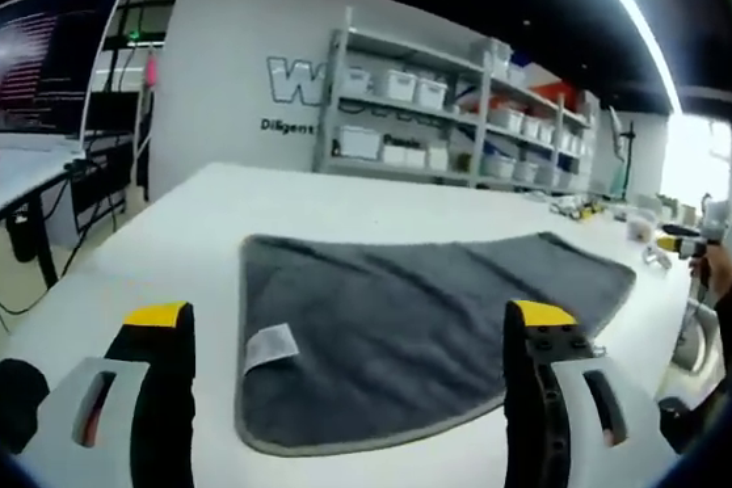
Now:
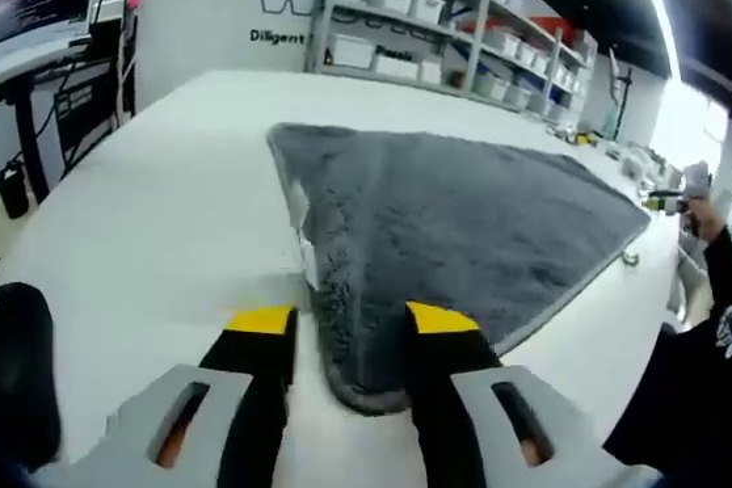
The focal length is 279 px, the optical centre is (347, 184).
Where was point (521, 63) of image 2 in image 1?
[526, 137]
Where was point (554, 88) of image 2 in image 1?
[561, 156]
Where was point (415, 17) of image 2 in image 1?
[419, 104]
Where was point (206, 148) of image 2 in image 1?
[182, 268]
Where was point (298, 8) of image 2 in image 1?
[307, 98]
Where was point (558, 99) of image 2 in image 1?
[566, 166]
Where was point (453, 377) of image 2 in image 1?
on the gripper
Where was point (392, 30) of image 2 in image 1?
[398, 118]
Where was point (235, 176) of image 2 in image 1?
[198, 302]
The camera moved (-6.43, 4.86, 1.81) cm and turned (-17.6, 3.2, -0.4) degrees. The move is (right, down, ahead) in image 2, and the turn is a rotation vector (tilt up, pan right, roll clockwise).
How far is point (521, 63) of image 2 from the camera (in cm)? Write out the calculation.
Match in image 1: (526, 137)
Lens distortion: too large to triangulate
Estimated depth ~ 258.8 cm
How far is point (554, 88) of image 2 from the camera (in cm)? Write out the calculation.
Match in image 1: (561, 156)
Lens distortion: too large to triangulate
Estimated depth ~ 371.1 cm
